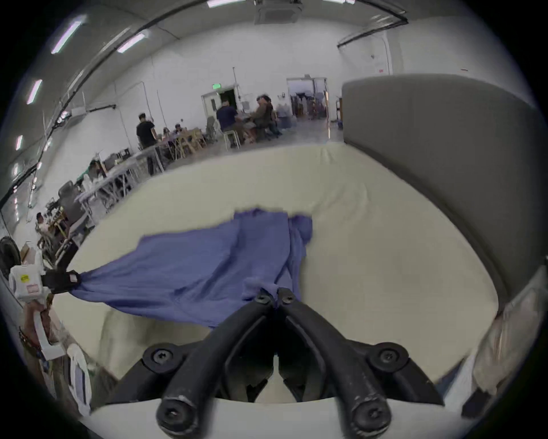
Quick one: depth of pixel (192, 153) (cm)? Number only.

428.6

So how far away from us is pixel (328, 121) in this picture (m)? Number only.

5.963

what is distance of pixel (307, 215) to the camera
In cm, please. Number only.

48.4

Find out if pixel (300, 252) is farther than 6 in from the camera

yes

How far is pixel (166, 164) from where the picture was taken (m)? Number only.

4.165

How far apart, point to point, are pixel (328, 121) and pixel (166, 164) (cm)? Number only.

650.9

